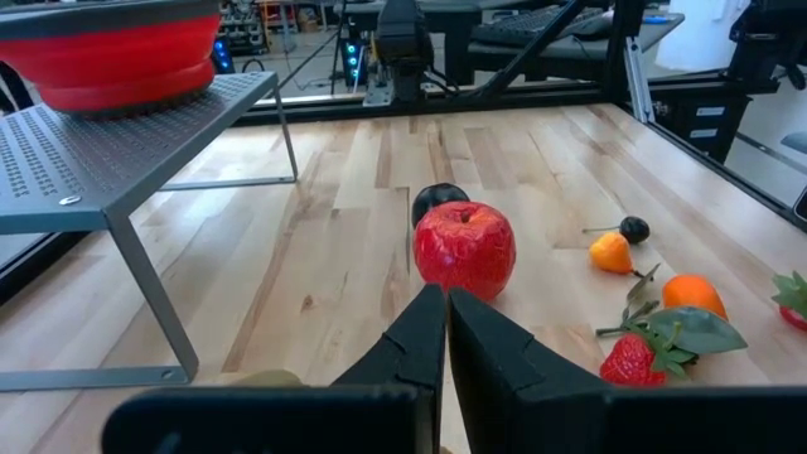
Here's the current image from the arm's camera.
The vertical direction in the image that takes the gripper away from the strawberry seen at <626, 370> is up.
To place the strawberry seen at <626, 370> at the red tomato-like fruit seen at <463, 232>, the robot would have to move it horizontally to the left in the image.
The red tomato-like fruit seen at <463, 232> is the target; the vertical direction the strawberry seen at <626, 370> needs to travel in the image is up.
